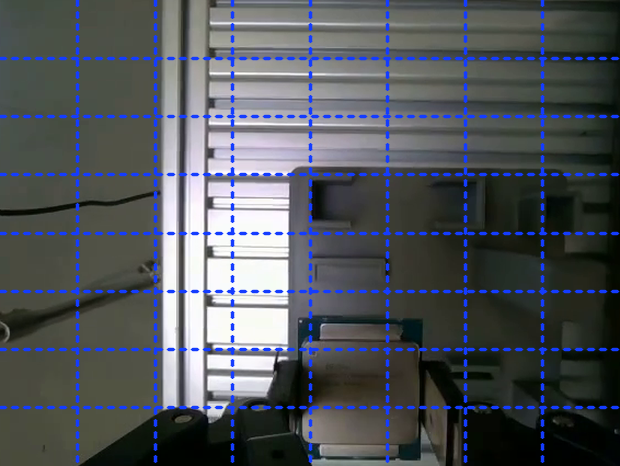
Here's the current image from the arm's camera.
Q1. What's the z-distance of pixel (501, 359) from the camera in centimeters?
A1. 33.7

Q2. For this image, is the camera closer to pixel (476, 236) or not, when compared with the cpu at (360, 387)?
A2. no

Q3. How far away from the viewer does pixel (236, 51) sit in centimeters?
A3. 35.3

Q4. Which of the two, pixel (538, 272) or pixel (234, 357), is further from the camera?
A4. pixel (234, 357)

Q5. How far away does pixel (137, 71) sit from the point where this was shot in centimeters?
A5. 120.9

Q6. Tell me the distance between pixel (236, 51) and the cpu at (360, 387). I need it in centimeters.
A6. 29.4

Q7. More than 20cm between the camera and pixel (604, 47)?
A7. yes

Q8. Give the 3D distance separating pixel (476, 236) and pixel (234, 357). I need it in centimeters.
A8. 21.8

